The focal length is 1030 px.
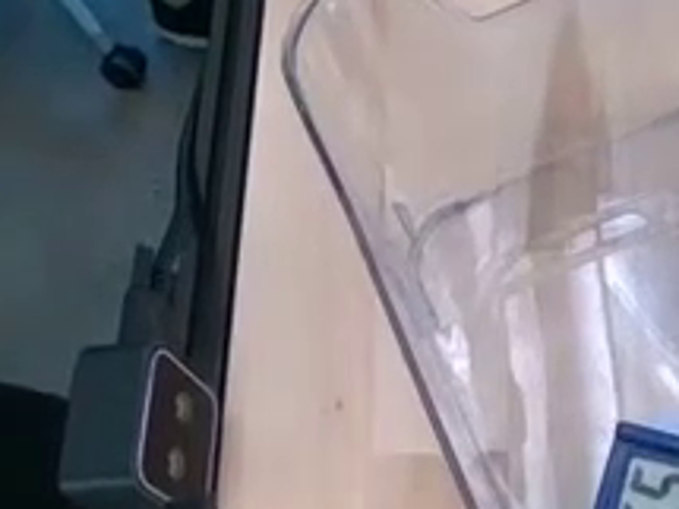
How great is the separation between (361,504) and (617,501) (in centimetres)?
8.0

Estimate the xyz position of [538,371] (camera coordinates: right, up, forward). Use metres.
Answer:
(0.064, -0.038, 0.324)

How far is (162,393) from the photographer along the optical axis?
0.299 metres

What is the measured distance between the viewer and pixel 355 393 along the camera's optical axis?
1.103 ft

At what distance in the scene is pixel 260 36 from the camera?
0.429 metres

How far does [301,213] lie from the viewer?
379 mm

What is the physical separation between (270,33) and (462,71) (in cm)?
11.3

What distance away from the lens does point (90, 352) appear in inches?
11.90

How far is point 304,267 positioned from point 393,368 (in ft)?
0.174

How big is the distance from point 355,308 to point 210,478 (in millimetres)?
76

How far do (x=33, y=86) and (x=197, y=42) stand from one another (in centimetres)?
27.9

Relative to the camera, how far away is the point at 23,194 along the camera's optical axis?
1561 mm

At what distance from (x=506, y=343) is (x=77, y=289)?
119.2 centimetres

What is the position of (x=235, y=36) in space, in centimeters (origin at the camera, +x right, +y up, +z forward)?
(-4.1, 8.7, 43.0)

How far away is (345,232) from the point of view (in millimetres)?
370

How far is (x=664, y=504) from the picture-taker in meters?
0.277

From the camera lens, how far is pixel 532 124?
375mm

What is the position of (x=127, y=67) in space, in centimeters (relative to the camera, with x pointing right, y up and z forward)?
(-31.5, 27.6, 160.2)
